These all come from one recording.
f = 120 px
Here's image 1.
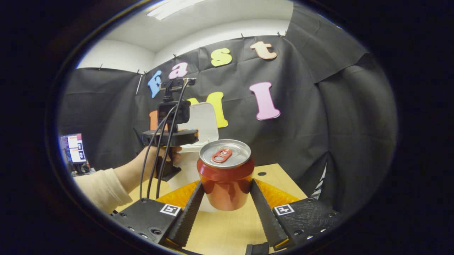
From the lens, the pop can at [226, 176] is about 0.102 m away.
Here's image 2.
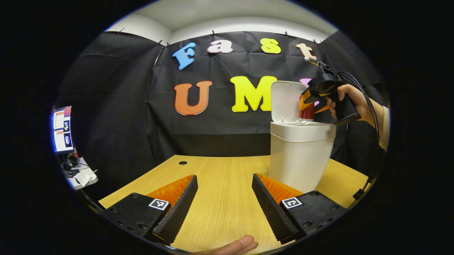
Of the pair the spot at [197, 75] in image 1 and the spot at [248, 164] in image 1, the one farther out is the spot at [197, 75] in image 1.
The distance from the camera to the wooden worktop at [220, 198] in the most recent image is 0.308 m.
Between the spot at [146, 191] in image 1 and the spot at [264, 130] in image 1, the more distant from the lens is the spot at [264, 130] in image 1.
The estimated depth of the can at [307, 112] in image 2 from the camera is 0.301 m.
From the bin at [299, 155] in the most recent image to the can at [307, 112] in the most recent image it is 0.181 m.
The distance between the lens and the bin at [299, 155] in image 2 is 0.232 m.
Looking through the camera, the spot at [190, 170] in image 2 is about 0.519 m away.
